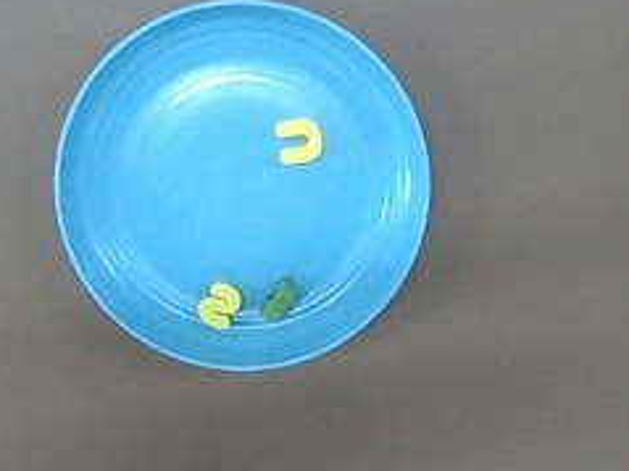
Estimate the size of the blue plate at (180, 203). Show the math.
True size ≈ 19.7 cm
Opposite edges: (56, 185), (430, 185)
Apparent size = 430 − 56 = 374 px
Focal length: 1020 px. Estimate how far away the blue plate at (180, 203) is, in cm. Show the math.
Distance from the camera = focal length × true size ÷ apparent size = 1020 × 19.7 ÷ 374 = 53.7 cm
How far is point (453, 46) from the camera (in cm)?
55.0
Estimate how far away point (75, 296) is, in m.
0.573
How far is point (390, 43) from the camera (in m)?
0.550
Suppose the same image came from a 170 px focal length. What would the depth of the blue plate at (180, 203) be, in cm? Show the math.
Distance from the camera = focal length × true size ÷ apparent size = 170 × 19.7 ÷ 374 = 9.0 cm
